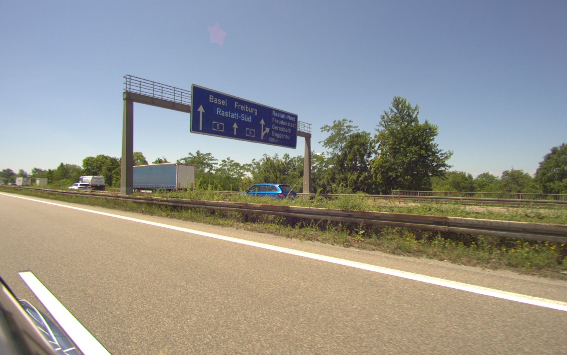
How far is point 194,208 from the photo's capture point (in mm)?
11609

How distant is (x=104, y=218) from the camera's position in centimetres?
1192

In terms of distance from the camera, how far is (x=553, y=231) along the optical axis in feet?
16.4

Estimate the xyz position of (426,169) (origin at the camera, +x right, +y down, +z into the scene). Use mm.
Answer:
(13377, -624, 26731)

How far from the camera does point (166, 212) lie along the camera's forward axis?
12400 mm

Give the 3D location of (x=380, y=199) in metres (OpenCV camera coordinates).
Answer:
(9.81, 2.16, 28.61)

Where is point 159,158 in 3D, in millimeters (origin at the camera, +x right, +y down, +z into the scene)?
(-25364, -3648, 62554)

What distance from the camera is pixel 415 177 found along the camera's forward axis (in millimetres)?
27327

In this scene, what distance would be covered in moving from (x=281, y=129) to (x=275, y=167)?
390 inches

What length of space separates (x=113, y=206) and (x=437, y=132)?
26858mm

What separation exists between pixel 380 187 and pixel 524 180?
6261cm

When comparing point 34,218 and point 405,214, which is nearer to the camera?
point 405,214

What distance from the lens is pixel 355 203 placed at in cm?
734

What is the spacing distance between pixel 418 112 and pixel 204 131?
20.9 meters

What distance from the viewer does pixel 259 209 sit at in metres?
9.24

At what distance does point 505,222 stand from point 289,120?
2561cm

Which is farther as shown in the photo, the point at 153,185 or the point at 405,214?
the point at 153,185

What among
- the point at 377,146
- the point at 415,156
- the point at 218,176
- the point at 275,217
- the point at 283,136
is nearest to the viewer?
the point at 275,217

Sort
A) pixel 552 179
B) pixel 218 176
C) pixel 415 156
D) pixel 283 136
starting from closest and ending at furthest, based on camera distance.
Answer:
1. pixel 415 156
2. pixel 283 136
3. pixel 218 176
4. pixel 552 179

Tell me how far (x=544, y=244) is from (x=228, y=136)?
2140 centimetres

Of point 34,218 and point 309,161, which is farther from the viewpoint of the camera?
point 309,161

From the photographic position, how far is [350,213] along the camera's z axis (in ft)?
23.7

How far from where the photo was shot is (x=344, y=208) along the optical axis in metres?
7.67
